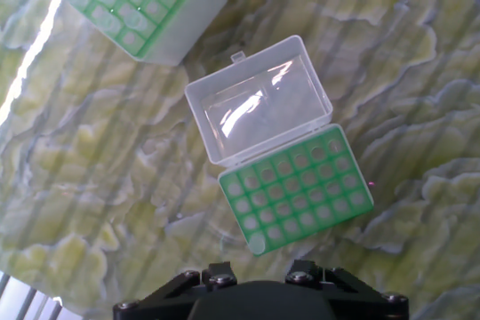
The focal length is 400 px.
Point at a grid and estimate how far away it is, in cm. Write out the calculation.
Position in the image: (296, 192)
Edges: (237, 219), (355, 166)
Span in the image = √((355 − 237)² + (219 − 166)²) = 129 px
Actual span ≈ 12.0 cm
Distance = focal length × actual span ÷ span in the image = 400 × 12.0 ÷ 129 = 37.2 cm
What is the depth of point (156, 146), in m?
0.507
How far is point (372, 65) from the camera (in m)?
0.481
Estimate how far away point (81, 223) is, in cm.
52.5
